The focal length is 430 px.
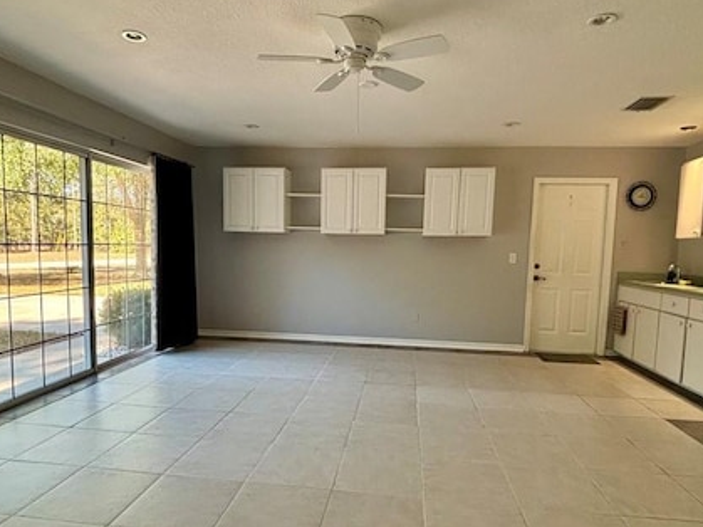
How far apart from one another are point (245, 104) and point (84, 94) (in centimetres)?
133

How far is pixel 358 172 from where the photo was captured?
530 centimetres

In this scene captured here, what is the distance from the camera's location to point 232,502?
2.09m

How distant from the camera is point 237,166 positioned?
18.7ft

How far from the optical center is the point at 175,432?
9.47 feet

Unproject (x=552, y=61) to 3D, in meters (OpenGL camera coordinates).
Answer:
(1.31, 1.30, -2.90)

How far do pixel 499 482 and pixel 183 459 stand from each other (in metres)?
1.83

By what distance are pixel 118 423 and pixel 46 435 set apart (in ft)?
1.37

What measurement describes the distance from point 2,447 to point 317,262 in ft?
12.2

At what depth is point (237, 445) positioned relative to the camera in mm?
2705

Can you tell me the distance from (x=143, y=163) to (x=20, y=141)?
141 cm

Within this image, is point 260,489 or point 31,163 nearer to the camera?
point 260,489

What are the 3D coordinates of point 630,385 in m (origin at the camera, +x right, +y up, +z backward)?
(2.71, -1.20, -4.15)

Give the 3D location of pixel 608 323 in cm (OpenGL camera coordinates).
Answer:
(314, -75, -526)

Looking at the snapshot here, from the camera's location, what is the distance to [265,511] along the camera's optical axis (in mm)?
2029

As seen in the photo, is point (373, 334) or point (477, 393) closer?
point (477, 393)

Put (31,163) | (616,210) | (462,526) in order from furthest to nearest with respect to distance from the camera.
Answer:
(616,210) → (31,163) → (462,526)

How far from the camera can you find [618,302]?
17.0 ft

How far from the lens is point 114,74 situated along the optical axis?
3.29 metres

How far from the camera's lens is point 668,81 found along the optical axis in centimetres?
318

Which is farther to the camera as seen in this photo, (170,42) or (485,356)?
(485,356)

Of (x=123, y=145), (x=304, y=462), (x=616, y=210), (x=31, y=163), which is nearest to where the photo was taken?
(x=304, y=462)

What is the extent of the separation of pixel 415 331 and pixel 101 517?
4.12 metres
